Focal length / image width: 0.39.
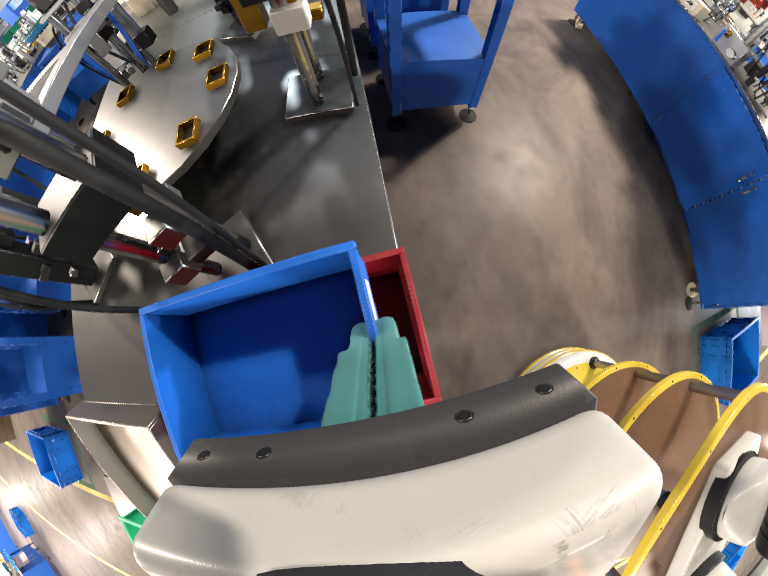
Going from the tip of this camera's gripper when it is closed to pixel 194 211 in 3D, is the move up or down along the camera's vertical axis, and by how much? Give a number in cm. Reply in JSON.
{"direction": "up", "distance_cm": 8.0}

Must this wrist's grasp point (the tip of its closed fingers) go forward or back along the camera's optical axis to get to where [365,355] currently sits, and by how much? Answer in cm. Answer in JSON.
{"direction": "back", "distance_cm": 4.8}

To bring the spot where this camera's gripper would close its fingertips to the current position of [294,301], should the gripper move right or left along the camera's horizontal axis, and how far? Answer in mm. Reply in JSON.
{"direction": "left", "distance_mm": 62}

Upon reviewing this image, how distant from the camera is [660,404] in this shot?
437 millimetres

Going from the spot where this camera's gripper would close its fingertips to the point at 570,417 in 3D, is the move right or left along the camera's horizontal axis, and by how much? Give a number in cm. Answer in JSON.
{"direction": "right", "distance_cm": 4.5}

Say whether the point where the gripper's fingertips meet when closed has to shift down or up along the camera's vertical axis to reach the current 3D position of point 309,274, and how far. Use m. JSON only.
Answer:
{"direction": "up", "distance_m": 0.040}

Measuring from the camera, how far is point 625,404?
0.656 meters

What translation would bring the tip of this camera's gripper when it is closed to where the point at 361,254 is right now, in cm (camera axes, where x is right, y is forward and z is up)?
(-2.3, 17.8, 7.1)

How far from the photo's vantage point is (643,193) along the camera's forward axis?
1.138m

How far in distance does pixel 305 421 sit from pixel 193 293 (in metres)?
0.124

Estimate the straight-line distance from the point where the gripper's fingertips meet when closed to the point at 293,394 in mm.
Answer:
86

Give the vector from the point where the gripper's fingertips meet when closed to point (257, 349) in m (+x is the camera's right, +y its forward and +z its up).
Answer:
(-0.093, 0.031, -0.017)

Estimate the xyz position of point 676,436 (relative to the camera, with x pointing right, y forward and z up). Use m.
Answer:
(0.726, 0.424, -0.368)

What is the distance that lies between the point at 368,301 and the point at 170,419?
0.542 ft

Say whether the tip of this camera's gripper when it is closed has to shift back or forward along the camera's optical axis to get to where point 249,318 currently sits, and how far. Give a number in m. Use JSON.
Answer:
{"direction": "forward", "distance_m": 0.033}

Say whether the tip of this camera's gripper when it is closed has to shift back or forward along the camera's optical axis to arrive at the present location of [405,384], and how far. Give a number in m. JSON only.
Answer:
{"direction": "back", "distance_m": 0.081}

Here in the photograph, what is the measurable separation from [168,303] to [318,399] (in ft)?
0.416

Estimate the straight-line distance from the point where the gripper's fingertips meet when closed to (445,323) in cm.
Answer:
99.1

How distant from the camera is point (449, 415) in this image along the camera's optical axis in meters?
0.065

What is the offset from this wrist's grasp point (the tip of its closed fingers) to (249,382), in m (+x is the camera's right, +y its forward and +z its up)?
(-0.102, 0.029, -0.044)
